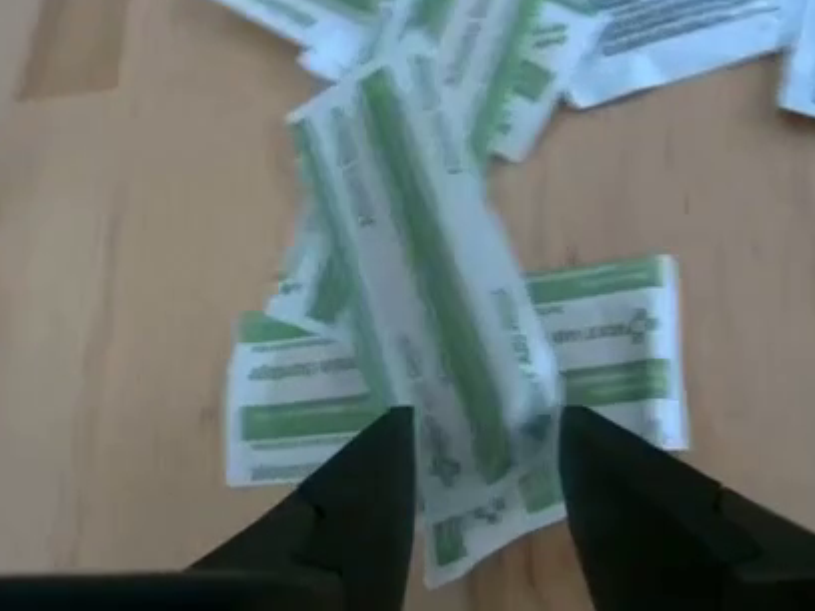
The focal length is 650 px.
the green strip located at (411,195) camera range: 131 millimeters
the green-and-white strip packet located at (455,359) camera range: 121 millimeters
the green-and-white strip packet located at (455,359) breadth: 33 millimeters
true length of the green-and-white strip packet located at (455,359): 91 millimeters
